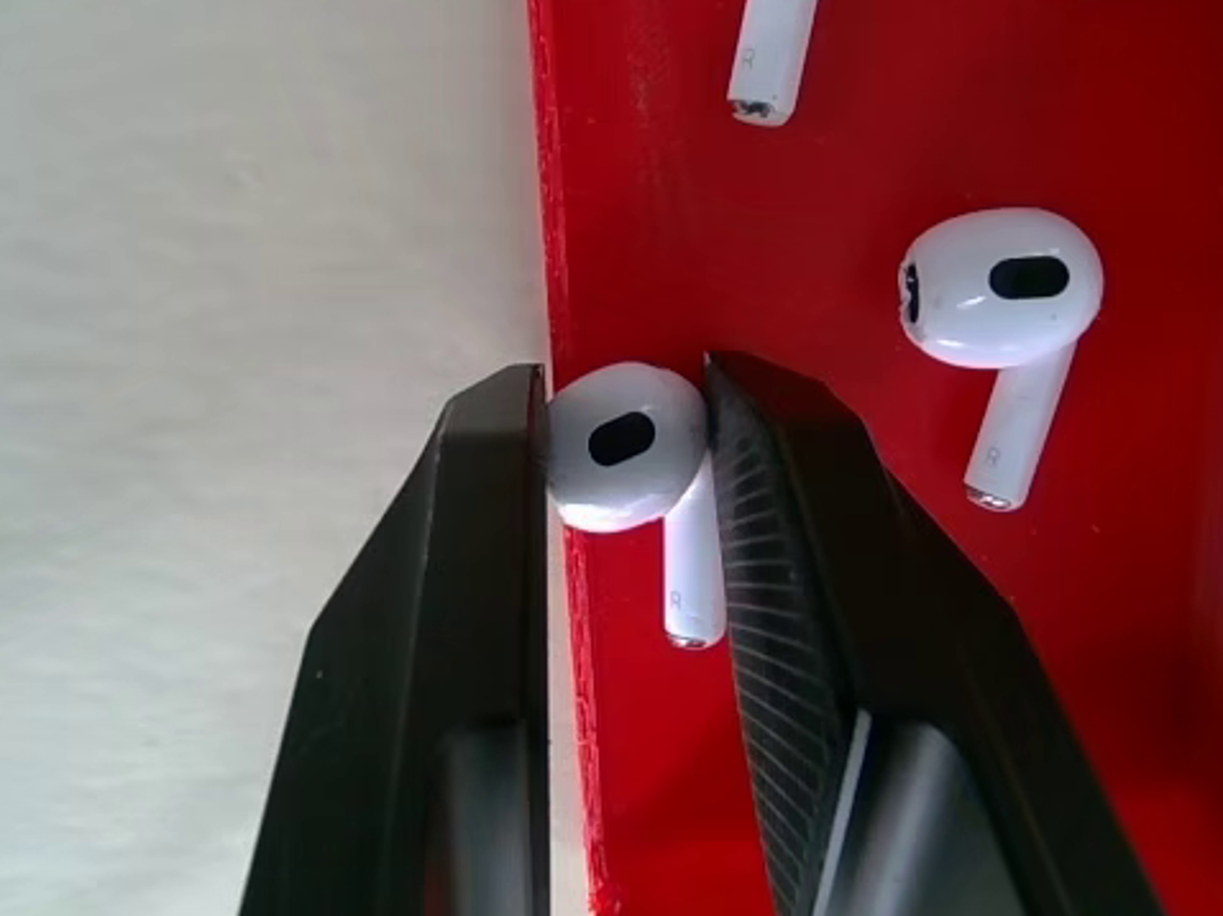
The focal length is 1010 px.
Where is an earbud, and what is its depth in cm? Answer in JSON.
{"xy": [1001, 285], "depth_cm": 9.3}
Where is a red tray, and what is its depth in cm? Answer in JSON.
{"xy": [1198, 566], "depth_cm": 11.1}
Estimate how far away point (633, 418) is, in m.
0.093
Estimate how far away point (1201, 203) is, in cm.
10.8
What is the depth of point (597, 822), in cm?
10.7
